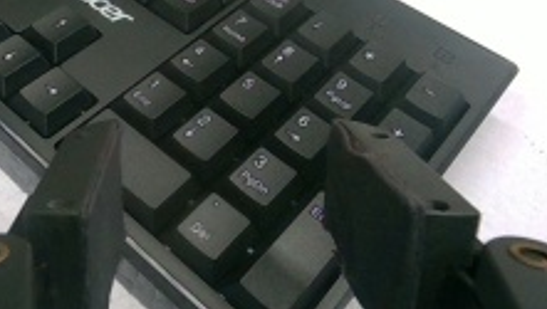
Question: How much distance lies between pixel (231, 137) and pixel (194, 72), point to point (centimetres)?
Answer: about 2.5 cm

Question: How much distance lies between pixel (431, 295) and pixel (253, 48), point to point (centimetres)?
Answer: about 10.6 cm

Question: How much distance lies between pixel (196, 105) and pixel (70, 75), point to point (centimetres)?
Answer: about 3.8 cm

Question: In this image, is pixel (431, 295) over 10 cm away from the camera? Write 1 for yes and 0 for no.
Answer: 0

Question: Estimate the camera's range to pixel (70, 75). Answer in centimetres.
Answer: about 14.9 cm

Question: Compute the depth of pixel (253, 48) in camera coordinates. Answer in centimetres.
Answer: about 16.6 cm

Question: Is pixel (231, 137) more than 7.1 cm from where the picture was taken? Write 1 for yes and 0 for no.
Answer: 1

